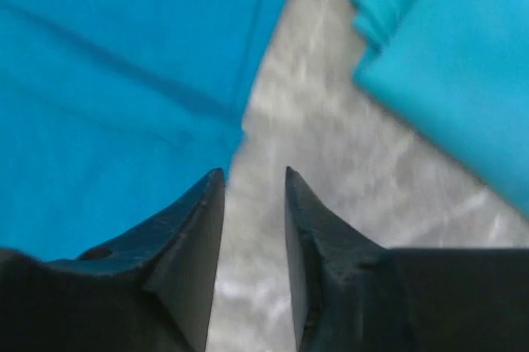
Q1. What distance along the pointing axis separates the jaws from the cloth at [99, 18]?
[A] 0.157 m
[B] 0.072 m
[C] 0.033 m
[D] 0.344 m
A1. [B]

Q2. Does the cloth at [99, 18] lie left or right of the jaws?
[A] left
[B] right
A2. [A]

